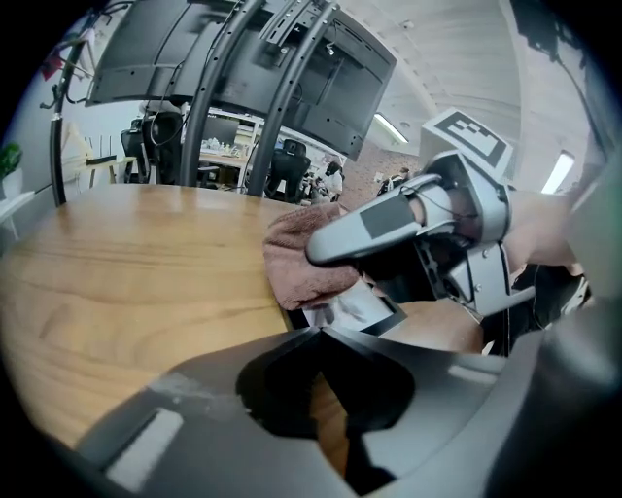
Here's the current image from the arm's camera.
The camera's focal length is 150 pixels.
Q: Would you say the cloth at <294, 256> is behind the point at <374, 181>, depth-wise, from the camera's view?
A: No
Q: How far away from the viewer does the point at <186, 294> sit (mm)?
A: About 105 mm
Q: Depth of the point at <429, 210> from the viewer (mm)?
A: About 76 mm
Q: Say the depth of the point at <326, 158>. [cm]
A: About 317.0 cm
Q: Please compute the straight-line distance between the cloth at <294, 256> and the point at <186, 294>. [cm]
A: About 10.7 cm
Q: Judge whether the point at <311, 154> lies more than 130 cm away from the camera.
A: Yes
